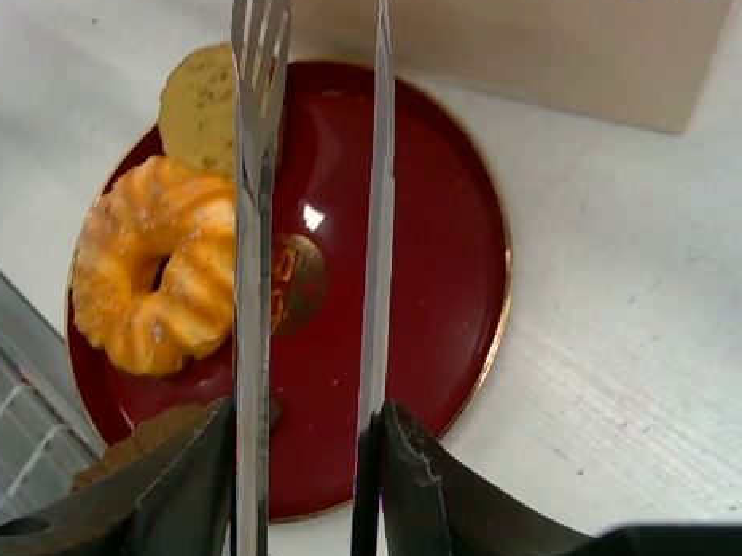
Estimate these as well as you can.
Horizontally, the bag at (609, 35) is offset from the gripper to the right.
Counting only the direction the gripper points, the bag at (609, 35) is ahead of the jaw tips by 227 mm.
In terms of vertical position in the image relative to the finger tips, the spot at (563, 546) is further down.
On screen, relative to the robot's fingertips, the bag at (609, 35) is higher.
